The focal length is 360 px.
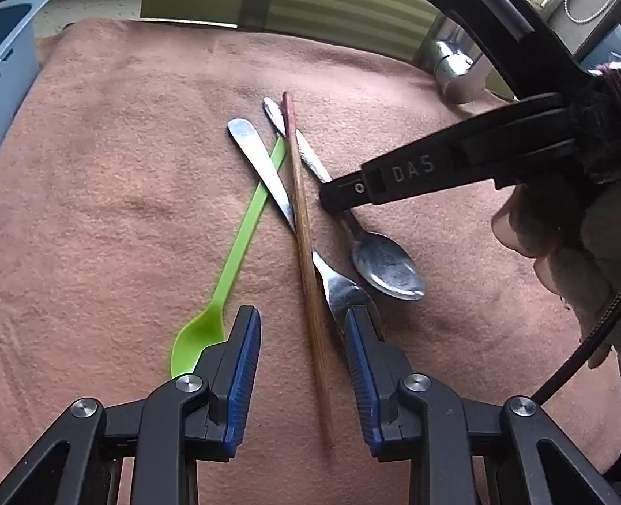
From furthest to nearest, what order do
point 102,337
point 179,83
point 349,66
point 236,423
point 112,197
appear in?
point 349,66
point 179,83
point 112,197
point 102,337
point 236,423

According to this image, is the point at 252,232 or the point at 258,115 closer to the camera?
the point at 252,232

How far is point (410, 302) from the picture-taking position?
200 millimetres

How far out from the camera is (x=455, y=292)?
21.0cm

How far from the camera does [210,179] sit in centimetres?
19.7

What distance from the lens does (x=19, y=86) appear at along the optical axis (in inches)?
7.08

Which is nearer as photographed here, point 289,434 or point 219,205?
point 289,434

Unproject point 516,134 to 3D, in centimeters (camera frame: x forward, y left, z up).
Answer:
(8.4, -5.8, 3.2)

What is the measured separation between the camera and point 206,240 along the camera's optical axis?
18.1 cm

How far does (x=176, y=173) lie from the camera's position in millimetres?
194

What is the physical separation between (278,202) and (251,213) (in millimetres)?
17

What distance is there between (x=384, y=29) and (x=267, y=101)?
202mm

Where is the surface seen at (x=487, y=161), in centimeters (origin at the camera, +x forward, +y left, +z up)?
(9.4, -5.3, 2.6)

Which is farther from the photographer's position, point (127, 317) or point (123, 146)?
point (123, 146)

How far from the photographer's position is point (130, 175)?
0.19m

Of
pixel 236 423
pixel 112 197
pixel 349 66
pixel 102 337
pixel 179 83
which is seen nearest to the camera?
pixel 236 423

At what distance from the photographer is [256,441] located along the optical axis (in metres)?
0.15

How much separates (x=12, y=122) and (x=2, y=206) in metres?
0.08

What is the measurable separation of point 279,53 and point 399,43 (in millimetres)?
166

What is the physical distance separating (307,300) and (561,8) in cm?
71.2

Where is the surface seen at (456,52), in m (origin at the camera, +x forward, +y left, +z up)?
(0.280, -0.142, 0.188)

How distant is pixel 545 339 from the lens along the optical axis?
216 mm

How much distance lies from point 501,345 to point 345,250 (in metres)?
0.12
